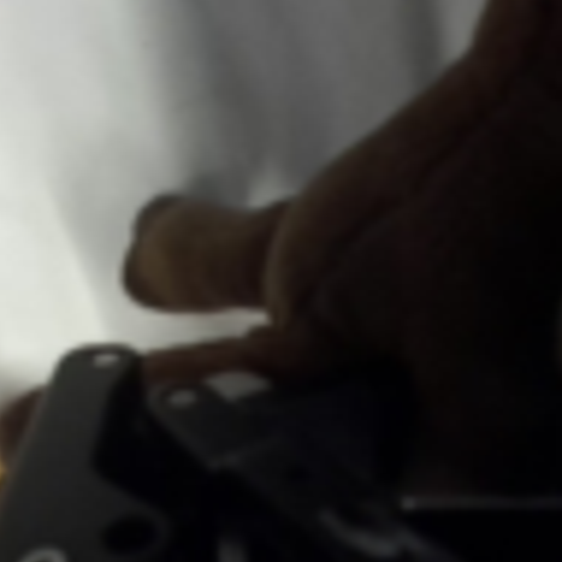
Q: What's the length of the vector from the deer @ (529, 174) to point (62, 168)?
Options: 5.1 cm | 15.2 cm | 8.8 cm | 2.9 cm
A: 15.2 cm
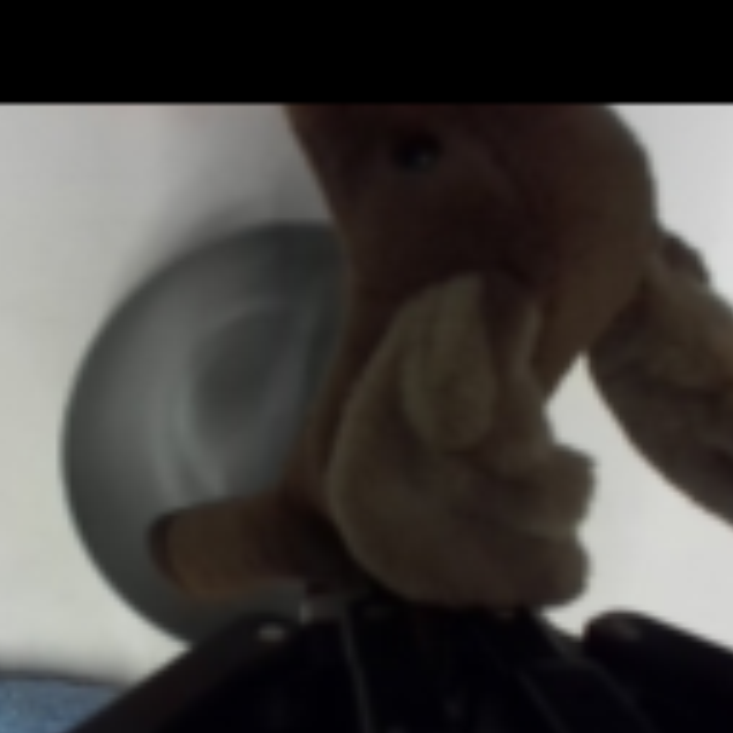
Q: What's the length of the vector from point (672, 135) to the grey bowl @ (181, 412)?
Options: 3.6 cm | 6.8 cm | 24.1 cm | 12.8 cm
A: 24.1 cm
